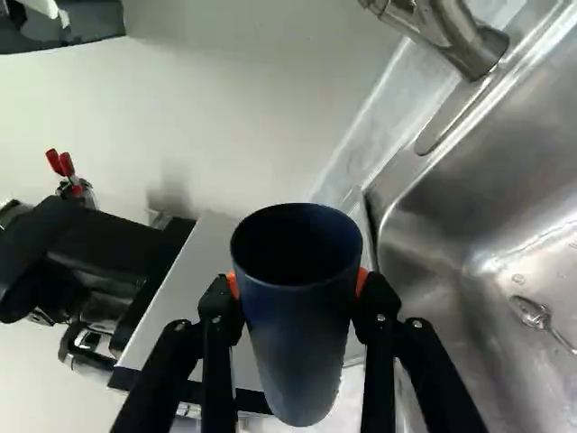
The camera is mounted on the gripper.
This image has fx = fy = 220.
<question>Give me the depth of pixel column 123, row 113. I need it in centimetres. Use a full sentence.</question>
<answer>From the lens, pixel column 123, row 113 is about 46.2 centimetres away.</answer>
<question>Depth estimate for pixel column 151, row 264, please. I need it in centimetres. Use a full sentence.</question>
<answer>The camera sees pixel column 151, row 264 at a depth of 44.3 centimetres.</answer>
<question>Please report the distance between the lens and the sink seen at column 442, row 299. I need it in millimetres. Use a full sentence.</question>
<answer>Relative to the camera, the sink seen at column 442, row 299 sits at a depth of 343 millimetres.</answer>
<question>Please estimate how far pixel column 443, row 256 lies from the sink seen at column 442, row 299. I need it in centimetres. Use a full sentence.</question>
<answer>Taking depth into account, pixel column 443, row 256 and the sink seen at column 442, row 299 are 8.2 centimetres apart.</answer>
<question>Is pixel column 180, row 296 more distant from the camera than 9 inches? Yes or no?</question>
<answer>Yes.</answer>
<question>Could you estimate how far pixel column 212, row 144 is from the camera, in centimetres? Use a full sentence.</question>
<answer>Pixel column 212, row 144 lies at roughly 49.5 centimetres from the camera.</answer>
